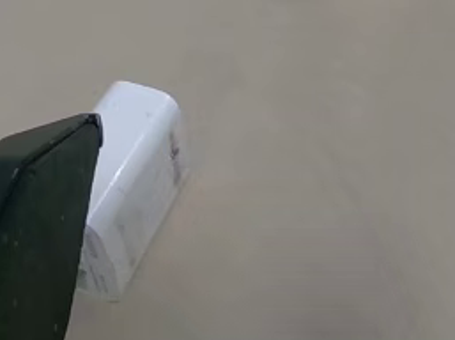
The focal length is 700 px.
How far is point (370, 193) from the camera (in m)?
0.207
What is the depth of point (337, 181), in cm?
21.1
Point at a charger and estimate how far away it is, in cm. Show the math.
Location: (133, 186)
Opposite edges: (124, 289), (145, 86)
Size in the image = √((145 − 124)² + (289 − 86)²) = 204 px
True size ≈ 5.4 cm
Depth = focal length × true size ÷ size in the image = 700 × 5.4 ÷ 204 = 18.5 cm
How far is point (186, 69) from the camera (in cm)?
24.4
